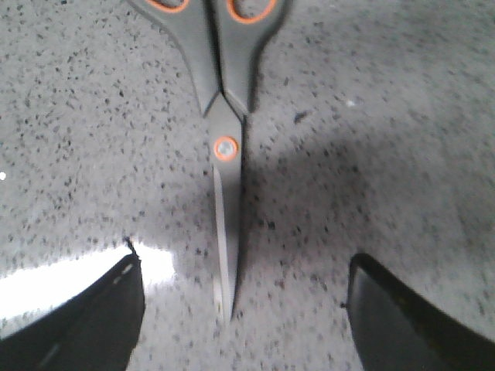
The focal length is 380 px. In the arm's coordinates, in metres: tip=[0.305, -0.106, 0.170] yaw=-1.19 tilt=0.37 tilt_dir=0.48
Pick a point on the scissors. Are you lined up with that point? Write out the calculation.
Scissors: pixel (220, 42)
Where the gripper would land: (256, 244)
Gap right in the image ~ -0.014 m
Gap up in the image ~ 0.094 m
Image right, in the arm's axes = (cos(yaw), sin(yaw)) = (cos(-1.19), sin(-1.19)) = (0.372, -0.928)
Image up, in the arm's axes = (-sin(yaw), cos(yaw)) = (0.928, 0.372)
Move = gap right * image right + gap up * image up = -0.014 * (0.372, -0.928) + 0.094 * (0.928, 0.372) = (0.082, 0.048) m
Goal = tip + move = (0.305, -0.106) + (0.082, 0.048) = (0.387, -0.058) m
Length of the move = sqrt(0.082**2 + 0.048**2) = 0.095 m
Lined up (within 0.02 m)? 0.095 >= 0.02, so no
